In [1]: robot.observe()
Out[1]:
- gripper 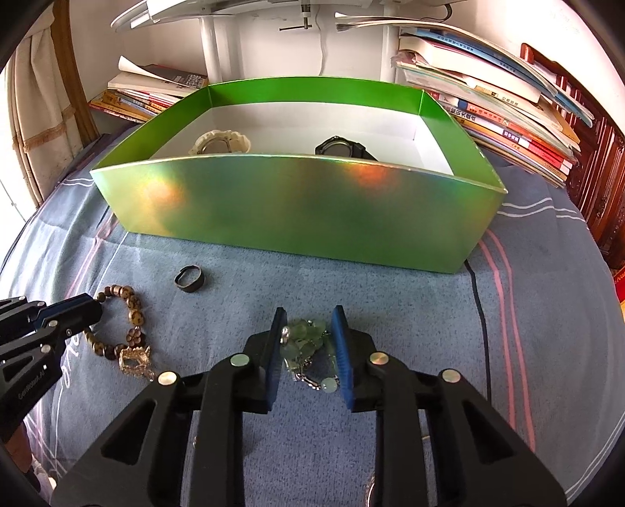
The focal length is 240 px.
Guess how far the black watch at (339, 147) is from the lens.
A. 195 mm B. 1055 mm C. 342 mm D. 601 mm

A

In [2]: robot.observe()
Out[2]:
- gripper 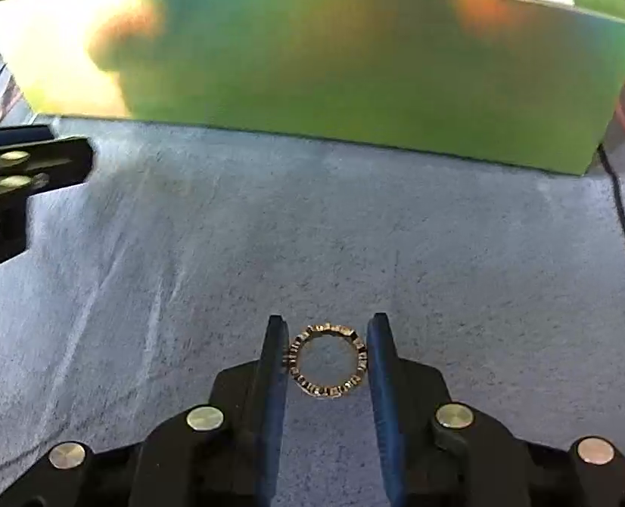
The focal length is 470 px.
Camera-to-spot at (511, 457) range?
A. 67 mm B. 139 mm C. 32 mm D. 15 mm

A

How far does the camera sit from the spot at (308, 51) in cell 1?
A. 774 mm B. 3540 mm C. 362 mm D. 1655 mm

C

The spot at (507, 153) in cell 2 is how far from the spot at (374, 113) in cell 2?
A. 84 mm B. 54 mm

B

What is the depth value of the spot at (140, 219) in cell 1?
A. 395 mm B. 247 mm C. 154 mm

C

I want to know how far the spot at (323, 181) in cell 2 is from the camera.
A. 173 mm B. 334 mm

A

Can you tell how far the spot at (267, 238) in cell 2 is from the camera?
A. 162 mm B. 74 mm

A

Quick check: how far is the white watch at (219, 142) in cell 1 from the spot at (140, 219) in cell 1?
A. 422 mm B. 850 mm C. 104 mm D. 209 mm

C

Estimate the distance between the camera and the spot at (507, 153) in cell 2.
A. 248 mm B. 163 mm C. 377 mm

B

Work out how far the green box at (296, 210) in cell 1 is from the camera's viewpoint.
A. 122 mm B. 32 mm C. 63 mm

A

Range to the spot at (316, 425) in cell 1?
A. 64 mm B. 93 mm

B

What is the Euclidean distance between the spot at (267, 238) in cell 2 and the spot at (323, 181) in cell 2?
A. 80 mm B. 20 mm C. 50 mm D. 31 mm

D

